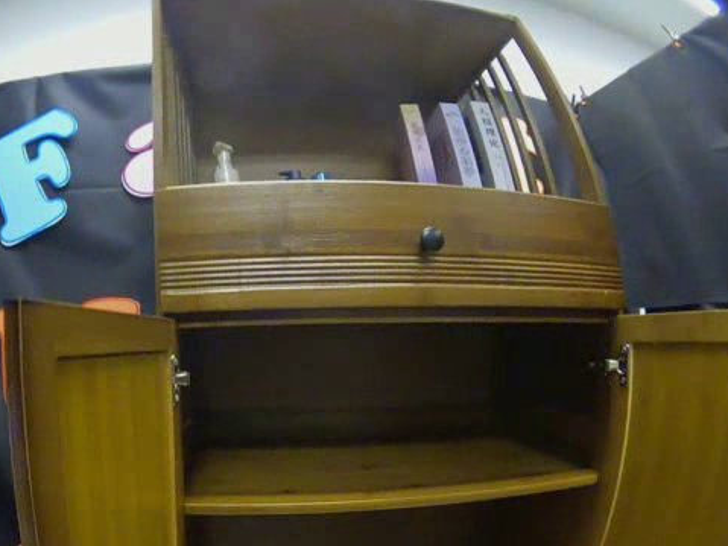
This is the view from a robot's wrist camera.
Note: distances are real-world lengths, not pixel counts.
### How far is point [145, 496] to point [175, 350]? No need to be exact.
Approx. 17 cm

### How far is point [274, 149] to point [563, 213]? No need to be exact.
Approx. 54 cm

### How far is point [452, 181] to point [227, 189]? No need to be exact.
Approx. 42 cm

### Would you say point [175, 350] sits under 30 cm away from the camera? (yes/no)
No

